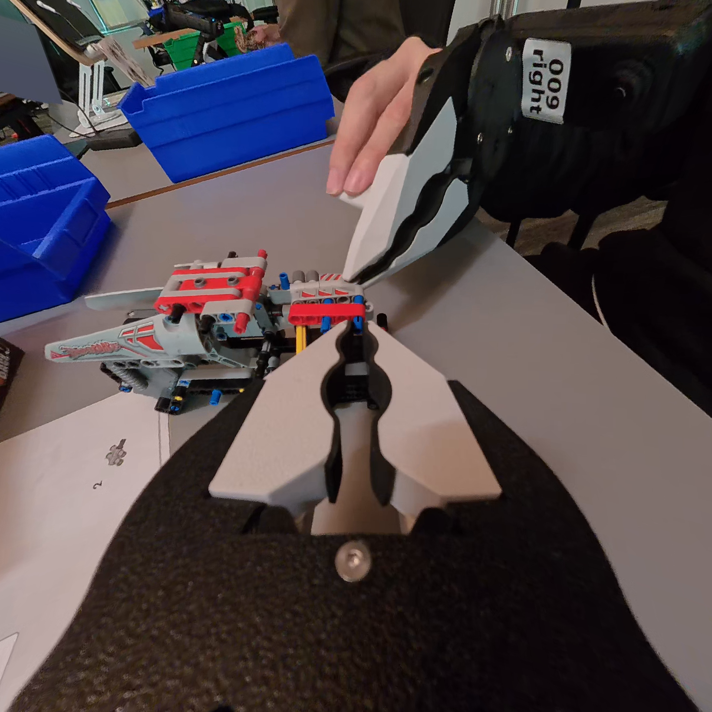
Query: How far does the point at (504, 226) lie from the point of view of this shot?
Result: Looks like 143.5cm.
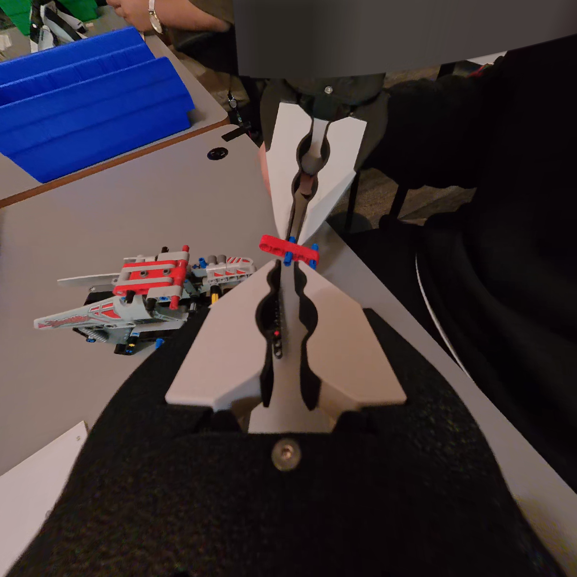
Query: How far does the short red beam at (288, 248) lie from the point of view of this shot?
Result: Looks like 15.1cm.
